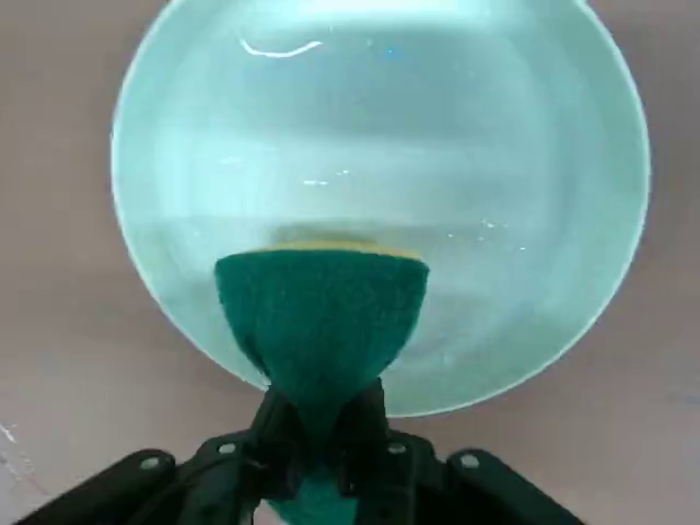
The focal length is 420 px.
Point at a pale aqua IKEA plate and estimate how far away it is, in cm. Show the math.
Location: (438, 142)
Opposite edges: (116, 208), (646, 208)
Size in pixels = 646 − 116 = 530 px
Physical size ≈ 18.3 cm
Distance from the camera = focal length × physical size ÷ size in pixels = 420 × 18.3 ÷ 530 = 14.5 cm
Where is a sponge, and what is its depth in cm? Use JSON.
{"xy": [319, 317], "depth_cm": 12.6}
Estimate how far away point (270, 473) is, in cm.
10.7
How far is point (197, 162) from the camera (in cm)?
16.1
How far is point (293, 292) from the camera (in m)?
0.13
